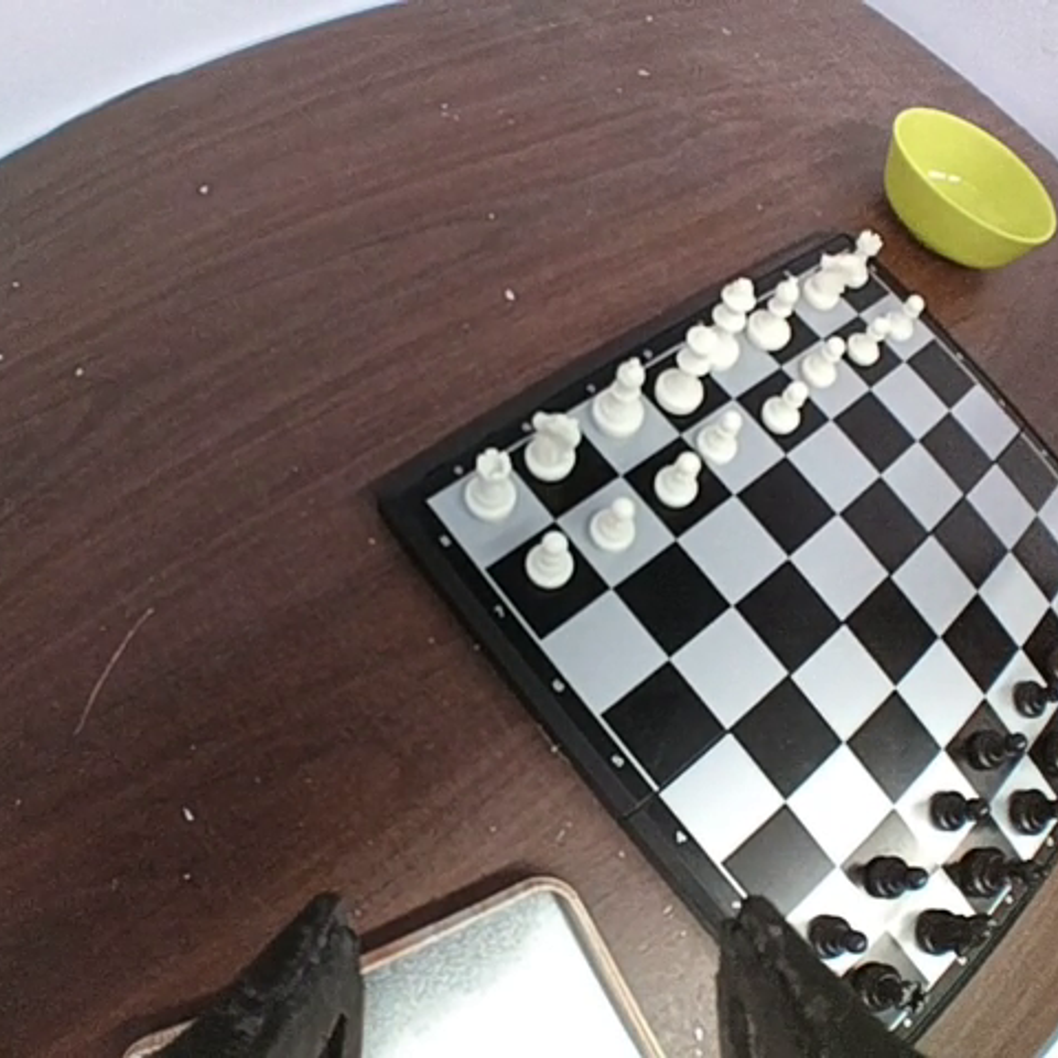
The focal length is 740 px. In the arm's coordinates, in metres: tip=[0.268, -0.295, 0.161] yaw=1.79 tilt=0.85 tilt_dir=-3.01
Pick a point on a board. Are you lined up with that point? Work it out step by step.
Board: at (765, 682)
Where the gripper would land if lowered straight down: (496, 894)
Offset right in the image ~ 0.093 m
Offset up in the image ~ 0.071 m
Image right, in the arm's axes = (cos(yaw), sin(yaw)) = (cos(1.79), sin(1.79)) = (-0.217, 0.976)
Image up, in the arm's axes = (-sin(yaw), cos(yaw)) = (-0.976, -0.217)
Move = offset right * image right + offset up * image up = 0.093 * (-0.217, 0.976) + 0.071 * (-0.976, -0.217) = (-0.089, 0.075) m
Target = tip + move = (0.268, -0.295) + (-0.089, 0.075) = (0.179, -0.220) m
Length of the move = sqrt((-0.089)**2 + 0.075**2) = 0.116 m
Lined up (within 0.02 m)? 0.116 >= 0.02, so no
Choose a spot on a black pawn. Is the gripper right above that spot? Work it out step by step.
Black pawn: at (951, 810)
Where the gripper would land if lowered straight down: (496, 894)
Offset right in the image ~ 0.164 m
Offset up in the image ~ 0.019 m
Image right, in the arm's axes = (cos(yaw), sin(yaw)) = (cos(1.79), sin(1.79)) = (-0.217, 0.976)
Image up, in the arm's axes = (-sin(yaw), cos(yaw)) = (-0.976, -0.217)
Move = offset right * image right + offset up * image up = 0.164 * (-0.217, 0.976) + 0.019 * (-0.976, -0.217) = (-0.054, 0.156) m
Target = tip + move = (0.268, -0.295) + (-0.054, 0.156) = (0.214, -0.139) m
Length of the move = sqrt((-0.054)**2 + 0.156**2) = 0.165 m
Lined up (within 0.02 m)? 0.165 >= 0.02, so no
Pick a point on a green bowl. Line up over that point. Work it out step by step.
Green bowl: at (970, 219)
Where the gripper would land if lowered straight down: (496, 894)
Offset right in the image ~ 0.236 m
Offset up in the image ~ 0.299 m
Image right, in the arm's axes = (cos(yaw), sin(yaw)) = (cos(1.79), sin(1.79)) = (-0.217, 0.976)
Image up, in the arm's axes = (-sin(yaw), cos(yaw)) = (-0.976, -0.217)
Move = offset right * image right + offset up * image up = 0.236 * (-0.217, 0.976) + 0.299 * (-0.976, -0.217) = (-0.343, 0.165) m
Target = tip + move = (0.268, -0.295) + (-0.343, 0.165) = (-0.075, -0.130) m
Length of the move = sqrt((-0.343)**2 + 0.165**2) = 0.381 m
Lined up already (within 0.02 m)? 0.381 >= 0.02, so no
